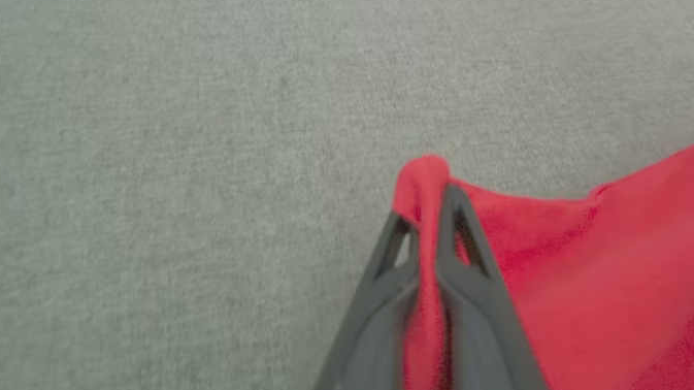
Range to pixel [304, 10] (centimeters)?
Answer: 22.1cm
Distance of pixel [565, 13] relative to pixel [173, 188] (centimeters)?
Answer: 19.2cm
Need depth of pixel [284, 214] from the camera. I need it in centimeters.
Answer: 16.0cm
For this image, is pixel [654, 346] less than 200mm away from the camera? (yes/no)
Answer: yes
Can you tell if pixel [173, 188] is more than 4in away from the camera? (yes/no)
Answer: yes
